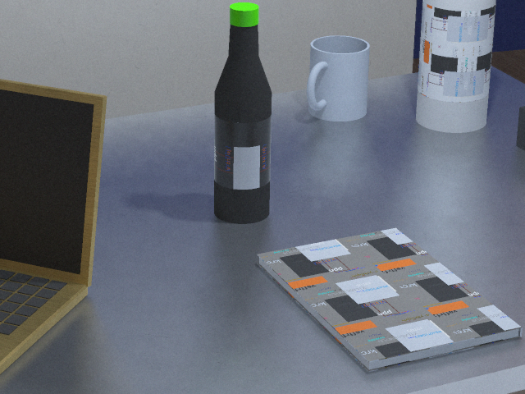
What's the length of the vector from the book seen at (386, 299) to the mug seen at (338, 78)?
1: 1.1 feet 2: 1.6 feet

2

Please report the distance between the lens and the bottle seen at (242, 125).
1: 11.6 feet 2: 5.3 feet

2

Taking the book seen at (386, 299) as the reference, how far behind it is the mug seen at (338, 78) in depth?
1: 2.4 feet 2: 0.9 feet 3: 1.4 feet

3

